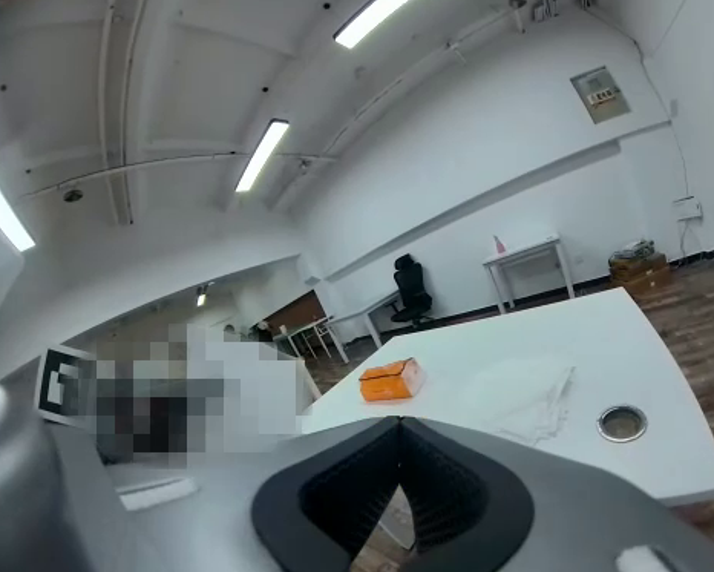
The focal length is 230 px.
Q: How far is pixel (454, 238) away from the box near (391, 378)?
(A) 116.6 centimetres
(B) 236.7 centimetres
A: (B) 236.7 centimetres
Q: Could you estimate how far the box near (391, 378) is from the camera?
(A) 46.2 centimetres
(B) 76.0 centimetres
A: (A) 46.2 centimetres
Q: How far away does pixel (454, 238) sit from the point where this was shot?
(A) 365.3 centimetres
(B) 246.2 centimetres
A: (B) 246.2 centimetres
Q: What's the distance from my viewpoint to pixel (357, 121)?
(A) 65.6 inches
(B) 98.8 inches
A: (B) 98.8 inches
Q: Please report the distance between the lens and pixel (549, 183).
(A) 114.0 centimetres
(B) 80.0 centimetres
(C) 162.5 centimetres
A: (C) 162.5 centimetres
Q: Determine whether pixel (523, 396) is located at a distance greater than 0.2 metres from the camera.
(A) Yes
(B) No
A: (A) Yes
